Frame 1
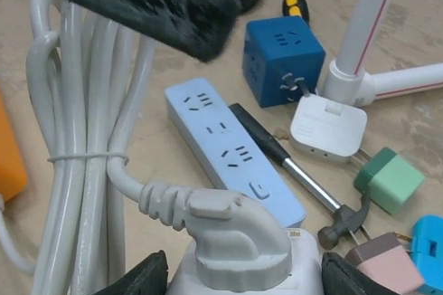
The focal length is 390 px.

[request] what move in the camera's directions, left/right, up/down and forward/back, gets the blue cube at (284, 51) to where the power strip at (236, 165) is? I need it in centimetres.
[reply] Left by 4.1 centimetres, down by 10.4 centimetres, back by 3.5 centimetres
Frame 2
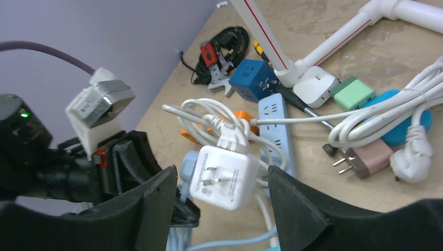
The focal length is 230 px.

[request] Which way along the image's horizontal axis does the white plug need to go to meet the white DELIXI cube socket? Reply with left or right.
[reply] Left
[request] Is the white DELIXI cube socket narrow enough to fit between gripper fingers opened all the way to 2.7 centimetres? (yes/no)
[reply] No
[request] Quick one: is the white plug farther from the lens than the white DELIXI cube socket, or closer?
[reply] Farther
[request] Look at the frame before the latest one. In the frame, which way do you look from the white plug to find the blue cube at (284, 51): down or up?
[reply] Up
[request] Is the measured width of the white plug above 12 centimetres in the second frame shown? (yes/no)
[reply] No
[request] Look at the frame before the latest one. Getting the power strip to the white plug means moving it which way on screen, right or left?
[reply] Right
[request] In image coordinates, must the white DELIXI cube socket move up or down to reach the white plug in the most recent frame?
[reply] Up
